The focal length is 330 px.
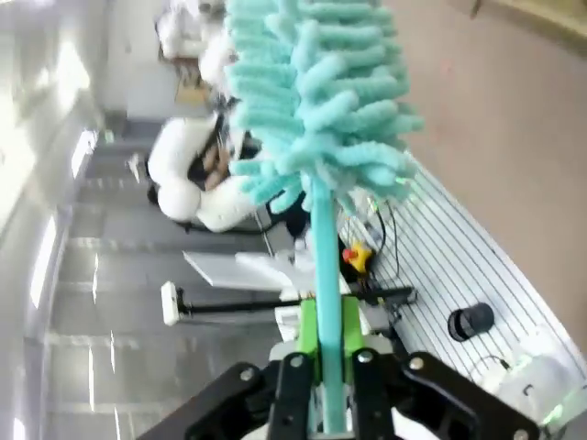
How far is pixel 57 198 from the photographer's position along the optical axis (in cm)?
300.2

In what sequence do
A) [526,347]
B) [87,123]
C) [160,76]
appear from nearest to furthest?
1. [526,347]
2. [87,123]
3. [160,76]

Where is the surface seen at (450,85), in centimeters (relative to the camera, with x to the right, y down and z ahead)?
(36.1, -31.3, 62.3)

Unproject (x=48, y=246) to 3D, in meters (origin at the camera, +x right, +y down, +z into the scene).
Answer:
(-2.319, 0.171, 2.677)

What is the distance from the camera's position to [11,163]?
180.5 centimetres

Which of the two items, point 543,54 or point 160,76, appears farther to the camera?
point 160,76

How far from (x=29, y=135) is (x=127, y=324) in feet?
6.127

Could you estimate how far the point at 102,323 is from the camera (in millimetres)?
2578

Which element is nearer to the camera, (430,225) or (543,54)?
(543,54)

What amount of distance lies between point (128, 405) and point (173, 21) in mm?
2601

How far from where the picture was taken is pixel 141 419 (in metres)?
2.061

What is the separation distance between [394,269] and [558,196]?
604 mm

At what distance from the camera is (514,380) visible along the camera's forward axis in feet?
1.616

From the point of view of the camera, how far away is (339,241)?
127.0 cm

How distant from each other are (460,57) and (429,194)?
1.297ft

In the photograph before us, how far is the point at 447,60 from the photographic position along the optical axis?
622 mm

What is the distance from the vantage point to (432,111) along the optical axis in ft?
2.235

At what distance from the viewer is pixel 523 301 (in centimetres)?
59.2

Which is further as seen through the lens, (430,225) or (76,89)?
(76,89)

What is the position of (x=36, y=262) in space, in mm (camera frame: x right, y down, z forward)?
(-2186, 298, 2337)

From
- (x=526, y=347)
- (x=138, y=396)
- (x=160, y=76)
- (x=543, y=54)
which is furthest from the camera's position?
(x=160, y=76)

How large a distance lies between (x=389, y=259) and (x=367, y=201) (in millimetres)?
213

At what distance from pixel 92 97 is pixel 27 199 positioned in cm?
283.2
